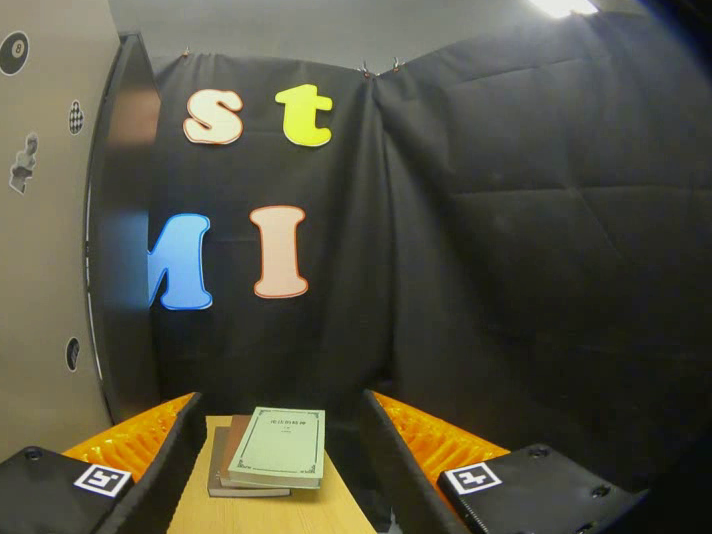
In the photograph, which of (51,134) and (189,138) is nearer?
(51,134)

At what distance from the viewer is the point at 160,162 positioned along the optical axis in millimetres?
711

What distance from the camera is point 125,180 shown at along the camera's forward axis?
1.258 ft

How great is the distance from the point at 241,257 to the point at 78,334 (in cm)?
57.5

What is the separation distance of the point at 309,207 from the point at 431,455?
2.823 feet

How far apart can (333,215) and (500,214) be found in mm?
473

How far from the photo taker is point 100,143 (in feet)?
0.89

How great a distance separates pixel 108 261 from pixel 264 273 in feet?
1.70

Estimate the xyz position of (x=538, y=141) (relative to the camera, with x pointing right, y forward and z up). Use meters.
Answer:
(0.471, 0.632, 0.334)

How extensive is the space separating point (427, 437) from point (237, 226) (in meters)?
0.81

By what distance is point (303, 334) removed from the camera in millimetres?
878

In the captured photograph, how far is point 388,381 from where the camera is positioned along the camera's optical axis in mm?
936

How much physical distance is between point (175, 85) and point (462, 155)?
0.89 metres

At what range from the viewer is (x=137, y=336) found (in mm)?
467

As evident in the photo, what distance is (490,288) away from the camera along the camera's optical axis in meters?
0.73

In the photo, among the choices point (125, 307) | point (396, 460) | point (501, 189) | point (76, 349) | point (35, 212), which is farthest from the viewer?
point (501, 189)

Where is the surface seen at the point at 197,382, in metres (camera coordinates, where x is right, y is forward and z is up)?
(-0.427, 0.752, -0.377)

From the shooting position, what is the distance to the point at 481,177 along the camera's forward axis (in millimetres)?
733

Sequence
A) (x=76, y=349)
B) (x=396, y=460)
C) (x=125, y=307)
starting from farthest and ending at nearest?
1. (x=125, y=307)
2. (x=76, y=349)
3. (x=396, y=460)

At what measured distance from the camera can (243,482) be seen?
41.5 centimetres

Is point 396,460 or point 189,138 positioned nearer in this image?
point 396,460

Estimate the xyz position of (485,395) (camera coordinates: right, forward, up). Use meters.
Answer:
(0.350, 0.708, -0.363)
